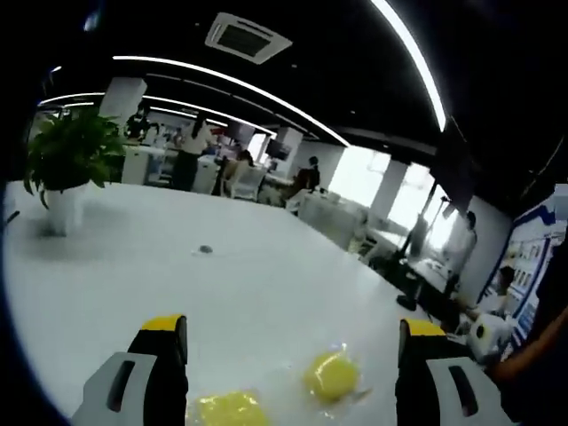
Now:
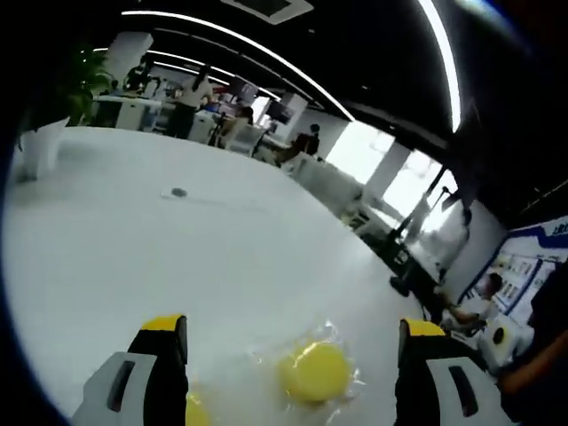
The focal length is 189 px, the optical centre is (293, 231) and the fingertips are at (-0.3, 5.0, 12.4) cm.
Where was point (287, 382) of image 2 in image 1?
[311, 385]
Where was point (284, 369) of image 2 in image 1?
[309, 375]
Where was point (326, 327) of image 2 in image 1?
[340, 345]
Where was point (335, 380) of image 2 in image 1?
[347, 380]
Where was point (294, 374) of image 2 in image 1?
[317, 378]
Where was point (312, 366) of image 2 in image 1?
[332, 371]
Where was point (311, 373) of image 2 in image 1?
[330, 376]
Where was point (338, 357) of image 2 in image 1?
[349, 364]
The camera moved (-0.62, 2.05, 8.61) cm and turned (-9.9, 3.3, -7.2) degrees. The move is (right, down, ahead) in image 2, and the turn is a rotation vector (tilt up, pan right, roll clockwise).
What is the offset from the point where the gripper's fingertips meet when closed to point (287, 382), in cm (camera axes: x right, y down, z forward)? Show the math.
Same point in image 1: (311, 385)
Lens distortion: too large to triangulate
Depth: about 14.7 cm
Right of the camera: about -0.7 cm
Down from the camera: about 15.5 cm
Offset = (right, down, depth) - fingertips = (-0.7, 15.5, 14.7) - (-0.3, 5.0, 12.4) = (-0.4, 10.5, 2.3) cm
Between the fingers? no
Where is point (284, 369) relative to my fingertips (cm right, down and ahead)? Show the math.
Same point in image 1: (309, 375)
Lens distortion: too large to triangulate
Depth: about 15.7 cm
Right of the camera: about -1.0 cm
Down from the camera: about 14.3 cm
Offset = (right, down, depth) - fingertips = (-1.0, 14.3, 15.7) - (-0.3, 5.0, 12.4) = (-0.7, 9.3, 3.3) cm
Between the fingers? no
